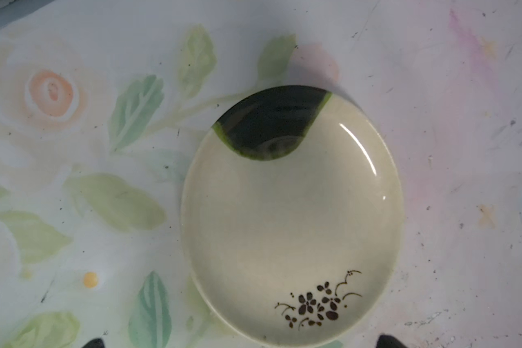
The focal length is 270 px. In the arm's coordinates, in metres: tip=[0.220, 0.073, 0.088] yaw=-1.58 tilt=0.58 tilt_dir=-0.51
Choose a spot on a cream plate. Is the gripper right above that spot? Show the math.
Cream plate: at (292, 218)
Where the gripper would land: (208, 283)
Offset right in the image ~ 0.058 m
Offset up in the image ~ 0.033 m
Image right, in the arm's axes = (cos(yaw), sin(yaw)) = (cos(-1.58), sin(-1.58)) = (-0.009, -1.000)
Image up, in the arm's axes = (-sin(yaw), cos(yaw)) = (1.000, -0.009)
Move = offset right * image right + offset up * image up = 0.058 * (-0.009, -1.000) + 0.033 * (1.000, -0.009) = (0.032, -0.058) m
New position = tip + move = (0.220, 0.073) + (0.032, -0.058) = (0.252, 0.015) m
Distance to move = sqrt(0.032**2 + (-0.058)**2) = 0.066 m
Lined up (within 0.02 m)? 0.066 >= 0.02, so no
